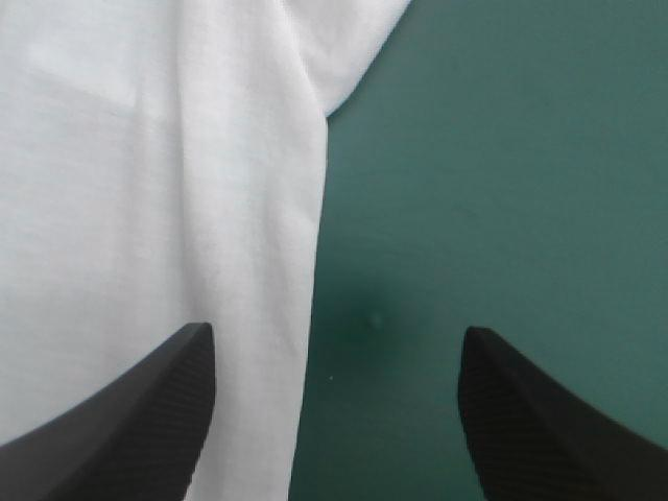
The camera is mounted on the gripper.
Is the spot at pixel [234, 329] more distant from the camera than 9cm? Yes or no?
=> Yes.
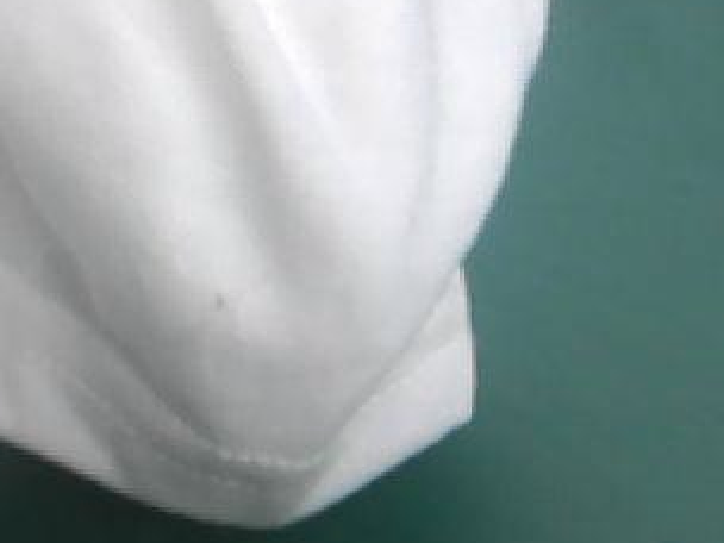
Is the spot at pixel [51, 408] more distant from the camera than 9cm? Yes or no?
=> Yes.
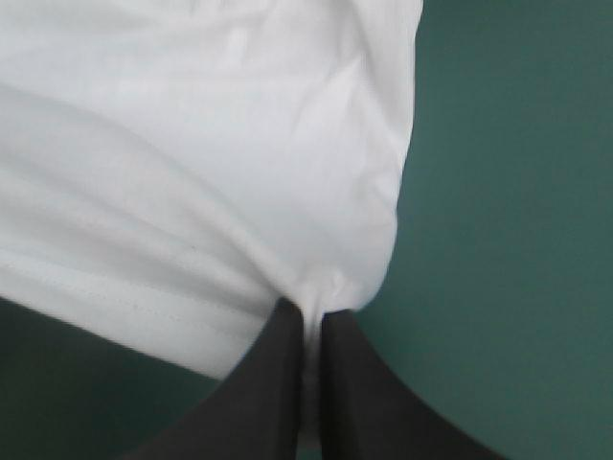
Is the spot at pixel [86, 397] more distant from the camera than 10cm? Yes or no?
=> Yes.
